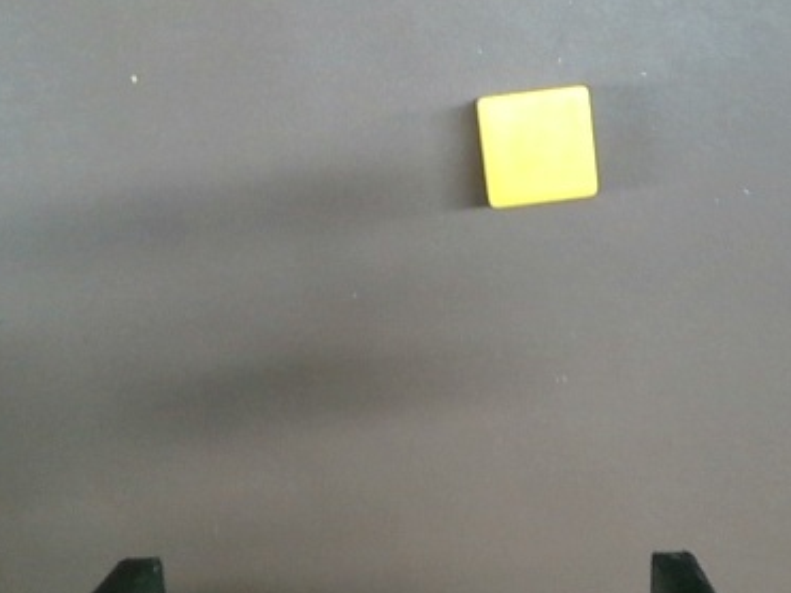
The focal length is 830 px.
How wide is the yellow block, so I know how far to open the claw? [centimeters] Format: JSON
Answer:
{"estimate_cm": 5.0}
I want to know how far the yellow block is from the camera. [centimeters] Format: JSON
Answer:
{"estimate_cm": 36.6}
